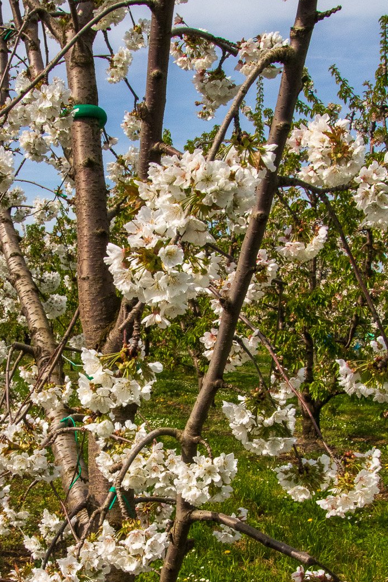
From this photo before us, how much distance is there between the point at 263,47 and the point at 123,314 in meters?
1.00

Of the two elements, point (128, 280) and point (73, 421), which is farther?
point (73, 421)

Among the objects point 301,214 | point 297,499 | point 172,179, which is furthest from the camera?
point 301,214

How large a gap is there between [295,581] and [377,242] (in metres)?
6.27

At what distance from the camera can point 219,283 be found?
1.85 metres

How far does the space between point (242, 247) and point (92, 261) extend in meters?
0.91

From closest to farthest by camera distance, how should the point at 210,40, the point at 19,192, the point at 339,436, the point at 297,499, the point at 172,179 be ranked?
the point at 172,179 → the point at 297,499 → the point at 210,40 → the point at 19,192 → the point at 339,436

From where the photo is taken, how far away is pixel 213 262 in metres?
1.57

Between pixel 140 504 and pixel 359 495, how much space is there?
94 centimetres

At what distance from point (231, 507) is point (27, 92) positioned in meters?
4.96

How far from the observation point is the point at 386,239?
7.51 metres

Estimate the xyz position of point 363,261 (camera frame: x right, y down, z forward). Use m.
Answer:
(2.00, -0.31, 7.75)

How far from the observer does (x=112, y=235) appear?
3.06m

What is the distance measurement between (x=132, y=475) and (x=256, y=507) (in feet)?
15.1

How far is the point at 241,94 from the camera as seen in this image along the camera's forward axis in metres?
1.41

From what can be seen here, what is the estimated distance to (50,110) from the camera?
2.43 meters

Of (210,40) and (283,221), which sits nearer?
(210,40)

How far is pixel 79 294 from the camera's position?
228cm

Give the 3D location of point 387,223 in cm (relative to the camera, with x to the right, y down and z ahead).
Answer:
(48, -16, 166)

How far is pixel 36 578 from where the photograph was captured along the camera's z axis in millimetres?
1679

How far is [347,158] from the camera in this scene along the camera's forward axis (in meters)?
1.59

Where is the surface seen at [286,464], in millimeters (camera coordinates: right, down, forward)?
(272, 513, 1777)

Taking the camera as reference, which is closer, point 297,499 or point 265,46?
point 297,499
